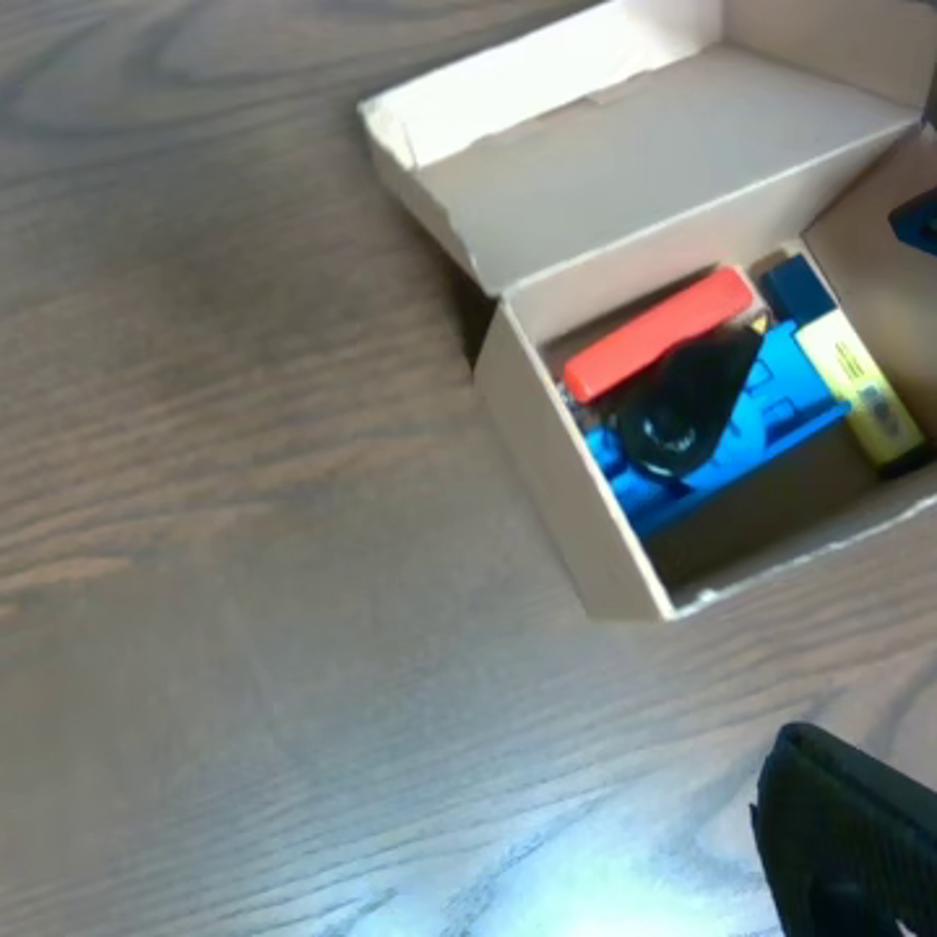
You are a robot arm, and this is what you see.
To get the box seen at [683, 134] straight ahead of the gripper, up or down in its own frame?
Up
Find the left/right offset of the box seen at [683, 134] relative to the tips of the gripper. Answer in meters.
0.145 meters to the right
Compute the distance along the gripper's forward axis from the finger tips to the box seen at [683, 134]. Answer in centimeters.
About 33.7 centimeters
